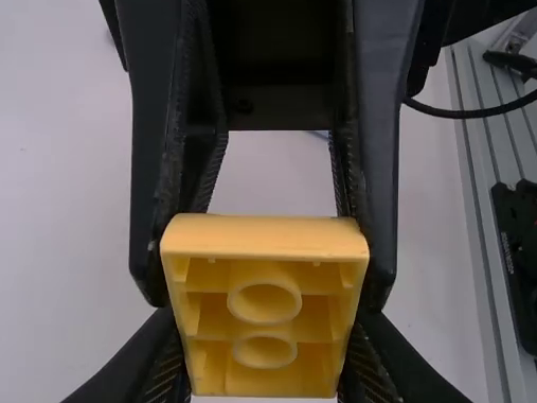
whats the distance gripper tips -> the block at x=265, y=308
No need to be exact.
=> 2 cm
